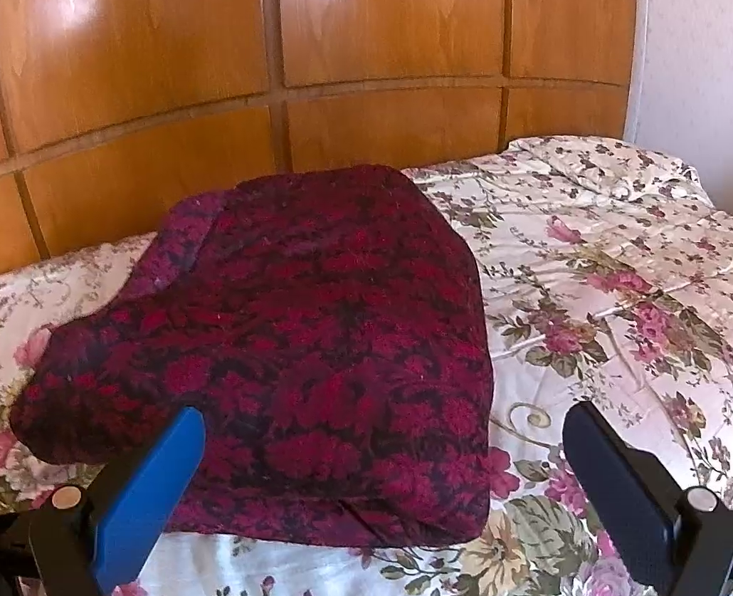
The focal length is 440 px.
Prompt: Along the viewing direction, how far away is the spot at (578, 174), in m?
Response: 0.66 meters

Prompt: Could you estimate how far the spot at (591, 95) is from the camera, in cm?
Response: 81 centimeters

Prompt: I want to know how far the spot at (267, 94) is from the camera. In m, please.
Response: 0.58 meters

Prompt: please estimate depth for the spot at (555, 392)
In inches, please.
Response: 12 inches

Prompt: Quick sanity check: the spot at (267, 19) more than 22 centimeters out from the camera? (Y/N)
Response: Y

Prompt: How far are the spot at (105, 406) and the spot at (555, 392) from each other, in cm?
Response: 30 centimeters

